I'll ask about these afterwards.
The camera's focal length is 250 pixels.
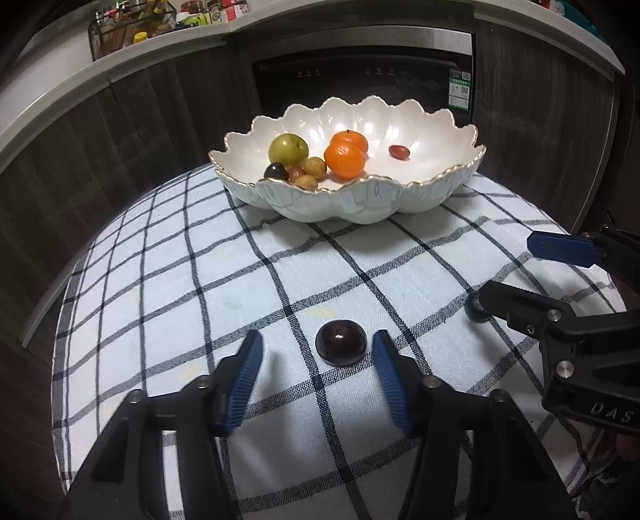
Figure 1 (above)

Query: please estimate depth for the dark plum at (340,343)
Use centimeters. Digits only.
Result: 12.4
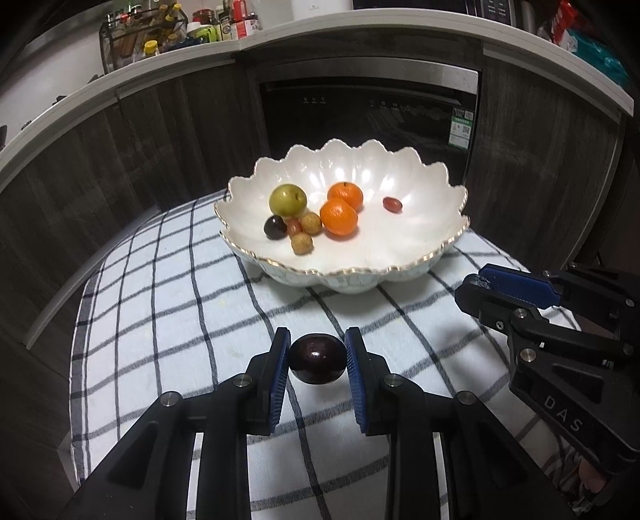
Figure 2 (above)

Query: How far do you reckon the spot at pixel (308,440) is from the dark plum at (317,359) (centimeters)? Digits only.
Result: 9.7
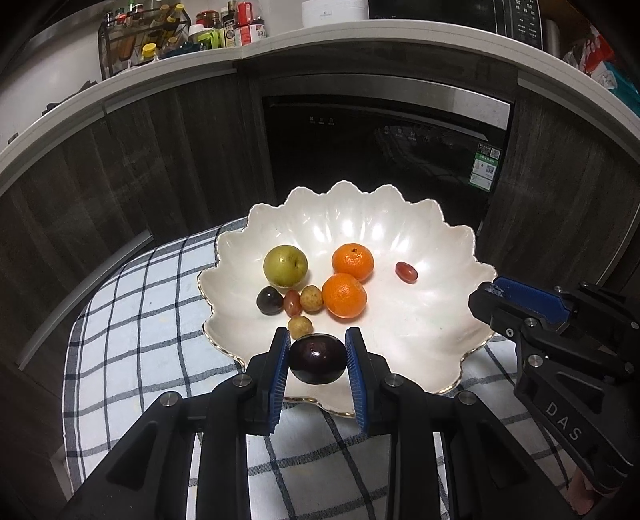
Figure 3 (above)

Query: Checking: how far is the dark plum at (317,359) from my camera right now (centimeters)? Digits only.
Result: 10.4
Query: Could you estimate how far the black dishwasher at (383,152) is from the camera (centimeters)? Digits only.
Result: 45.5
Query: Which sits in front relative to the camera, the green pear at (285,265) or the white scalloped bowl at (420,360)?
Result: white scalloped bowl
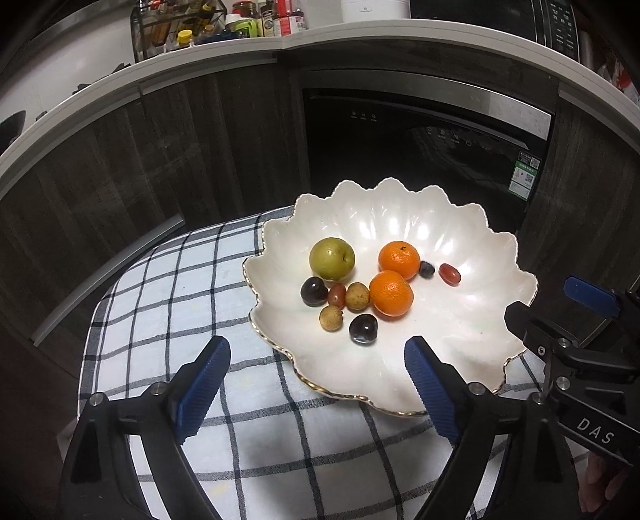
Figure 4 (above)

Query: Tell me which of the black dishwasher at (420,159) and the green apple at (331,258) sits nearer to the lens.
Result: green apple
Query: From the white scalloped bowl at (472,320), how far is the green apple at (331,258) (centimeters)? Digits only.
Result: 16.3
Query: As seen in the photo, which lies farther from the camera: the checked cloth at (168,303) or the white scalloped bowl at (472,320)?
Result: checked cloth
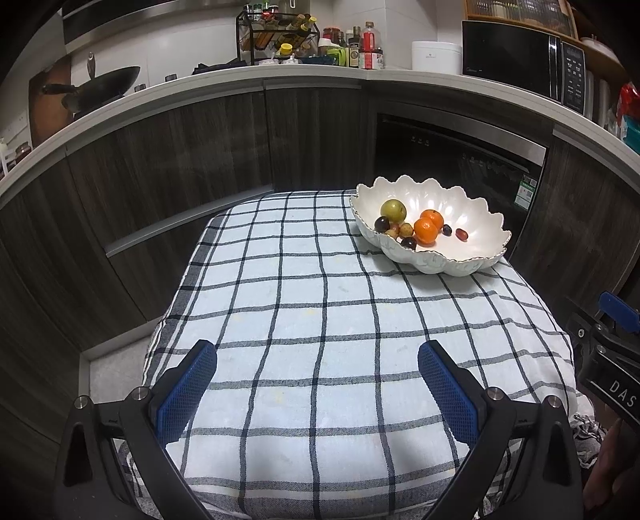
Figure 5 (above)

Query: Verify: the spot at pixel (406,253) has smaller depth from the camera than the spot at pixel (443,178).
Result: yes
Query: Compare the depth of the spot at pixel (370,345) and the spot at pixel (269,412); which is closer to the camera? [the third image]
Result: spot at pixel (269,412)
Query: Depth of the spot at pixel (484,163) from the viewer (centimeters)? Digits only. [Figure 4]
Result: 34.6
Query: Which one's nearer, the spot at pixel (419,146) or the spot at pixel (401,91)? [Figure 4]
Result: spot at pixel (401,91)
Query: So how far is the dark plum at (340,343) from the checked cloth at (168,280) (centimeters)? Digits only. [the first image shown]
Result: 17.1
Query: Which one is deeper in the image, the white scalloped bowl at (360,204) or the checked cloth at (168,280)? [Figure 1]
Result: checked cloth
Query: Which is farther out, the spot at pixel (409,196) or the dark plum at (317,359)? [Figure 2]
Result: spot at pixel (409,196)
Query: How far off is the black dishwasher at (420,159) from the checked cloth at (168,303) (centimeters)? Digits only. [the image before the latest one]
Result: 52.6
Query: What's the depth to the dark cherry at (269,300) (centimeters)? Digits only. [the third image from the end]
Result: 24.2
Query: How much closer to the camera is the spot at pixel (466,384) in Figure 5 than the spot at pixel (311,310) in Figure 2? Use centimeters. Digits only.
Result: 16.3
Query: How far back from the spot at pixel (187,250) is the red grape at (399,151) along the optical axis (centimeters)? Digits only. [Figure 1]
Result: 4.3
